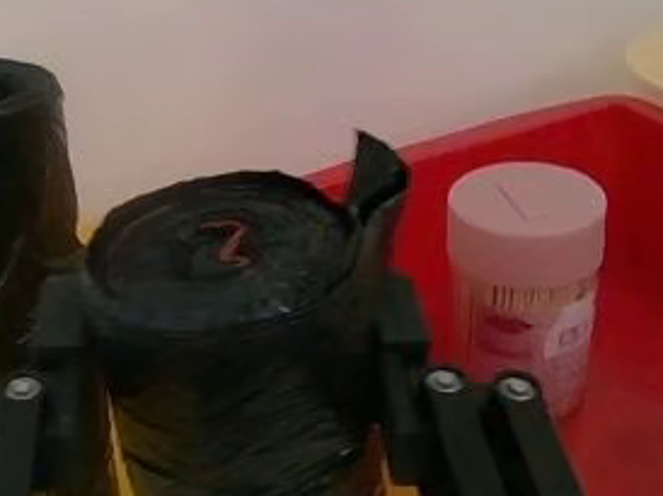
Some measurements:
distance camera to the spot at pixel column 589, row 105 (centimetres) ... 45
the spot at pixel column 417, row 456 distance to camera (centimetres) ... 15
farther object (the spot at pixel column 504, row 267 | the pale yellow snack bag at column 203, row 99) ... No pale yellow snack bag in this image
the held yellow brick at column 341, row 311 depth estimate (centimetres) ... Held yellow brick not found
the garbage bag at column 228, row 373 distance from viewpoint (centimetres) ... 15
